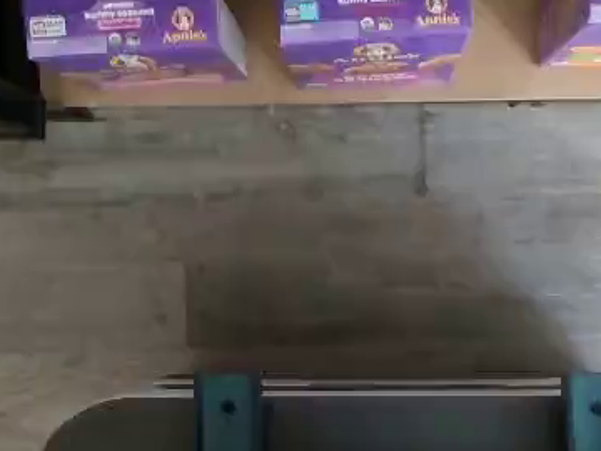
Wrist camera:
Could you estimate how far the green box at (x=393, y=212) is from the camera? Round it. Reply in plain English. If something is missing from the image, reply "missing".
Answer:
missing
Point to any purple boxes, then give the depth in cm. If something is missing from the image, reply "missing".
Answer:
(x=378, y=32), 72 cm
